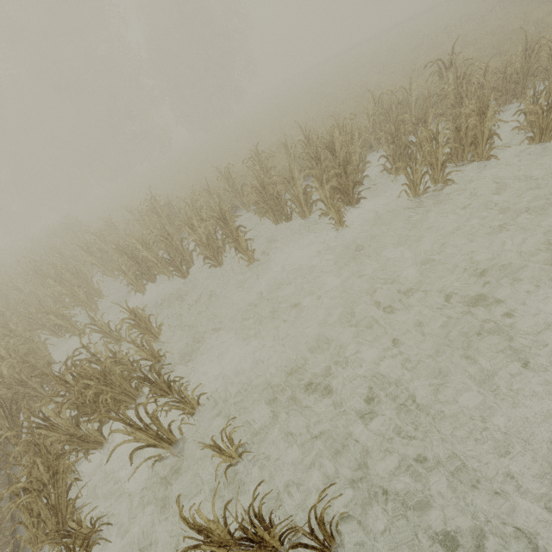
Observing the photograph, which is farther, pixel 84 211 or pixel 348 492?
pixel 84 211

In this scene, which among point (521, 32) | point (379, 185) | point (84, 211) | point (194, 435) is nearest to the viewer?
point (194, 435)

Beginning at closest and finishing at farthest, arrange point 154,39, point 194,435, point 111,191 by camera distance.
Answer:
point 194,435
point 154,39
point 111,191

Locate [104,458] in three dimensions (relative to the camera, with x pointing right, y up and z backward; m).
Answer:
(-3.25, -3.46, -5.24)

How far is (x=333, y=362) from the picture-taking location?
4.80 meters

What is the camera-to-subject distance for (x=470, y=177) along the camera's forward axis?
675cm

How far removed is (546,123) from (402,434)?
682cm

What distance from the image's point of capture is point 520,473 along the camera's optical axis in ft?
9.46

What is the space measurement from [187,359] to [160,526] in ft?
9.42

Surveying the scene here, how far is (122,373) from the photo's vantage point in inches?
223

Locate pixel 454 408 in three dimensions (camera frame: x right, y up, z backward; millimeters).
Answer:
(2295, -1706, -3557)

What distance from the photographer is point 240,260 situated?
836 centimetres

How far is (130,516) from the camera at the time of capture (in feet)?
14.1

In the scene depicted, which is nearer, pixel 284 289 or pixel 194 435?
pixel 194 435

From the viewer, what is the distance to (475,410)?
3441 mm

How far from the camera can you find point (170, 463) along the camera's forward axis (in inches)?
184

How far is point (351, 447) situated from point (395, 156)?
6.92 m

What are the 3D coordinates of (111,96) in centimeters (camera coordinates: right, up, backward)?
(-1436, 1572, -2412)

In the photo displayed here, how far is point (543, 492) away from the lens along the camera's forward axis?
2.72m

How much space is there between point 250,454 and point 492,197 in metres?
7.00

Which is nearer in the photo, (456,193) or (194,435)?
(194,435)
